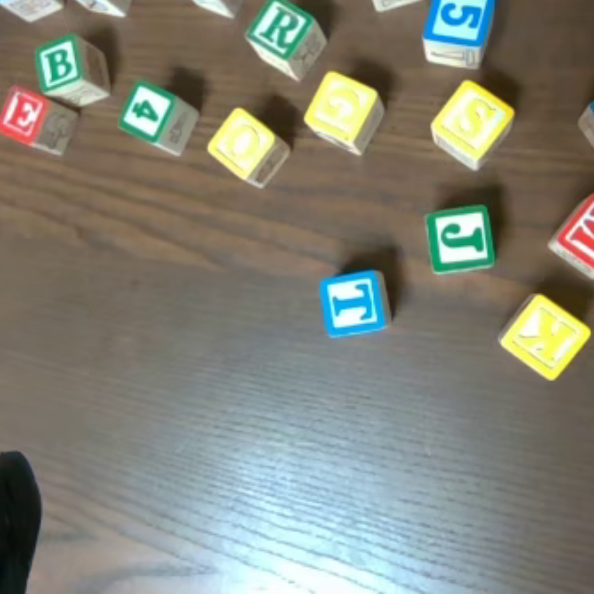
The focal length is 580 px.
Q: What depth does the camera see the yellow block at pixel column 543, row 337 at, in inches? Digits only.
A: 10.6
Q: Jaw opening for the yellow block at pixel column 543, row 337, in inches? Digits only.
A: 1.2
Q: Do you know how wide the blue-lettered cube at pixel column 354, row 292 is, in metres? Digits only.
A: 0.034
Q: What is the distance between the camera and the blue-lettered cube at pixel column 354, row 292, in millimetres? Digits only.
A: 294
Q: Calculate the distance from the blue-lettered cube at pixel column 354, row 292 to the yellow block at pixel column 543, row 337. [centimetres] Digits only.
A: 9.2
